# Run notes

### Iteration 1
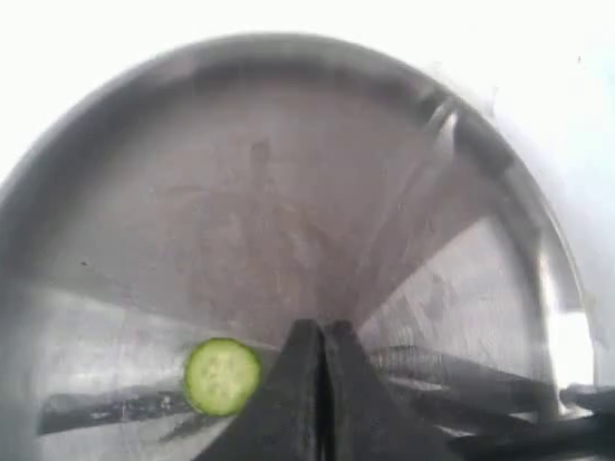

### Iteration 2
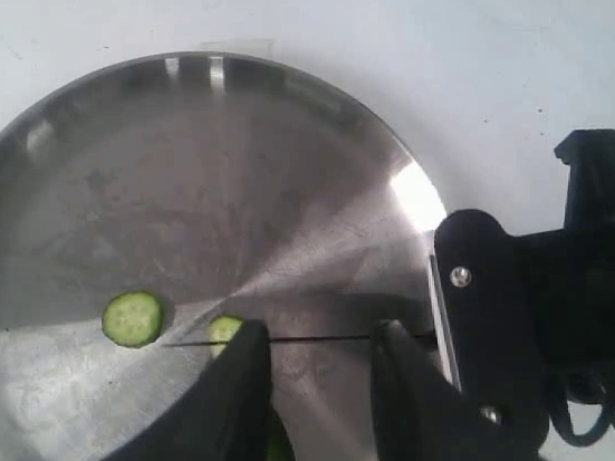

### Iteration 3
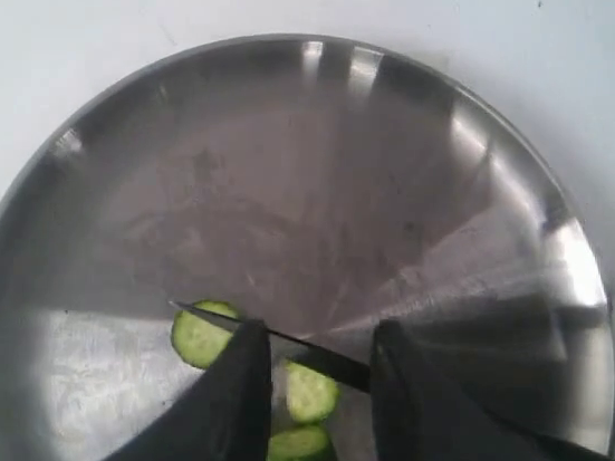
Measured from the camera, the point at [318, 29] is 0.267 metres away.
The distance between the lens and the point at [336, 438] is 0.220 metres.
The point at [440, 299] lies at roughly 0.241 metres from the camera.
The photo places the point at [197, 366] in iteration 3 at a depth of 0.213 metres.
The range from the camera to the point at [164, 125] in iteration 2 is 0.294 metres.
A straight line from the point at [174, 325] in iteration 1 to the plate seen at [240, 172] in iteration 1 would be 0.064 metres long.
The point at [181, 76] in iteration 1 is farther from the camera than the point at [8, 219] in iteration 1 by 0.029 metres.
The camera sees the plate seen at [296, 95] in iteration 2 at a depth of 0.315 metres.
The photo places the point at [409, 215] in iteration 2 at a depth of 0.315 metres.
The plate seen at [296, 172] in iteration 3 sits 0.246 metres from the camera.
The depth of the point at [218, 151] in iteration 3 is 0.241 metres.
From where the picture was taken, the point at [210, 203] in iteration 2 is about 0.289 metres away.
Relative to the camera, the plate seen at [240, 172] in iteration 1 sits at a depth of 0.218 metres.
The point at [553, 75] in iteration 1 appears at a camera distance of 0.304 metres.
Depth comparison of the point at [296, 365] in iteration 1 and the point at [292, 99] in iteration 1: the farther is the point at [292, 99] in iteration 1.
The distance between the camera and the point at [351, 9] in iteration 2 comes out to 0.345 metres.
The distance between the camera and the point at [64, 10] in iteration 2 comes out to 0.303 metres.
